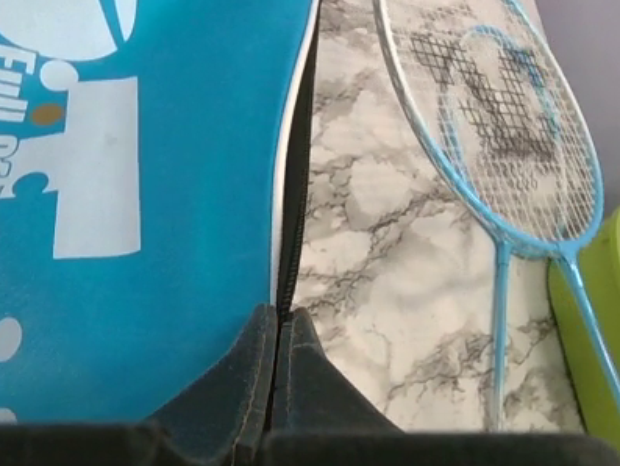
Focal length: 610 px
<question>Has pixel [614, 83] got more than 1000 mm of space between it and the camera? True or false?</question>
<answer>false</answer>
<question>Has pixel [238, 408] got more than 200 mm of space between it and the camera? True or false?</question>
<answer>false</answer>
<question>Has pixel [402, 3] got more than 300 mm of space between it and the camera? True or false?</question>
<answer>true</answer>
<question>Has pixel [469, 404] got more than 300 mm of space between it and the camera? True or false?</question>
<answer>true</answer>
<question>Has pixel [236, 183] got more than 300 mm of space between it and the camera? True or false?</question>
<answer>false</answer>
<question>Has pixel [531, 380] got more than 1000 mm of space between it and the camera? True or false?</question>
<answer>false</answer>
